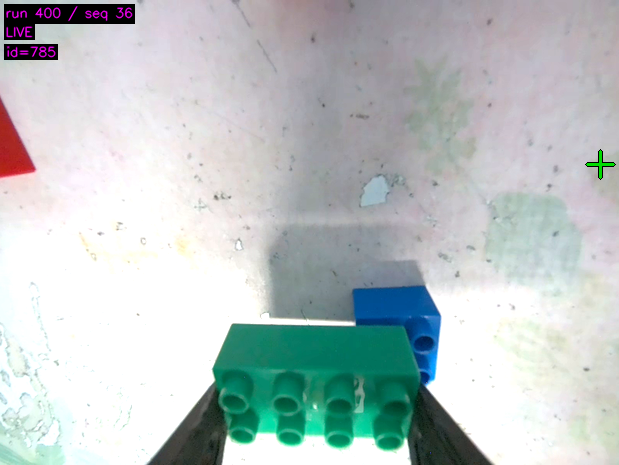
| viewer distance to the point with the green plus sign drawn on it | 3.6in |
